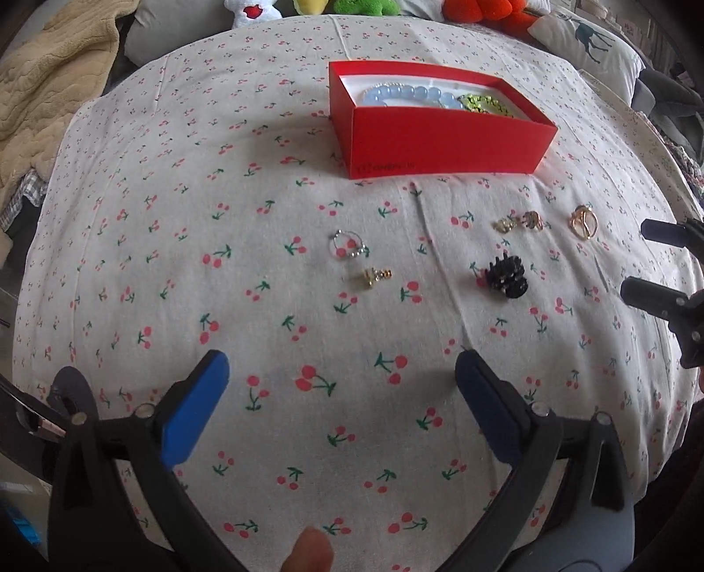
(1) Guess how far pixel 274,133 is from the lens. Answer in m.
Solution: about 0.200m
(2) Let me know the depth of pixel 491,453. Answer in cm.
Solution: about 9.4cm
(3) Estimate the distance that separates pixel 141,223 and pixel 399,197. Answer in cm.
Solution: about 19.3cm
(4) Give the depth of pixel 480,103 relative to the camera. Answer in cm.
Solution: about 17.9cm
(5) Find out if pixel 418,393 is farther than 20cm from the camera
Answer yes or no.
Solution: no
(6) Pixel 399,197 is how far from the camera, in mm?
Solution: about 166mm
